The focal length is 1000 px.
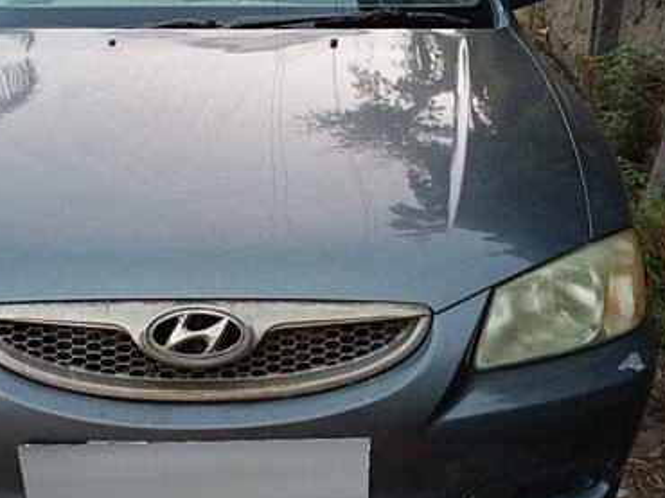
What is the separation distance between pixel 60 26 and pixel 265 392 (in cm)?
140

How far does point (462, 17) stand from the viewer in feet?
8.81

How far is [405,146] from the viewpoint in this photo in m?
1.99

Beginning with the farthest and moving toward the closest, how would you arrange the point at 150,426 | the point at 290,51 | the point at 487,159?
the point at 290,51, the point at 487,159, the point at 150,426

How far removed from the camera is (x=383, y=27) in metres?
2.60

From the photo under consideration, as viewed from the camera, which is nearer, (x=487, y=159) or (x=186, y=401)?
(x=186, y=401)

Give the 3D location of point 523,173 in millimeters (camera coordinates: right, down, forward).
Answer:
(362, -144, 1922)

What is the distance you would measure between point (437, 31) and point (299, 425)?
134cm

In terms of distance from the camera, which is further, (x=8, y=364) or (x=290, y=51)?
(x=290, y=51)

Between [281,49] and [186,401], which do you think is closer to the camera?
[186,401]

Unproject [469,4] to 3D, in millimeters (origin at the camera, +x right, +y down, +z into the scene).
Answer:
(373, -666, 2739)

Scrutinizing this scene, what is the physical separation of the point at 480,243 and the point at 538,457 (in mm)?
371

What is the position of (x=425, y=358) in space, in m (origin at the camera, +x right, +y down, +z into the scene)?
(0.15, 0.18, 1.63)

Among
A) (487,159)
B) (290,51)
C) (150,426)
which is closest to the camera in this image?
(150,426)

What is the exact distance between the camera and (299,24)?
2616 mm

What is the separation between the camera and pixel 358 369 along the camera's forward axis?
5.33 feet

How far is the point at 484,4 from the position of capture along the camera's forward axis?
275cm

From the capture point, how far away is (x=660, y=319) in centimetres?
297

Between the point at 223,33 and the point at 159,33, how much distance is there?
17 cm

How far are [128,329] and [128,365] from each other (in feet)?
0.22

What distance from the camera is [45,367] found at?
1.60 m

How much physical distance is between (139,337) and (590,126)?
115 cm

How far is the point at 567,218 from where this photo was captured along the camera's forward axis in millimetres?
1824
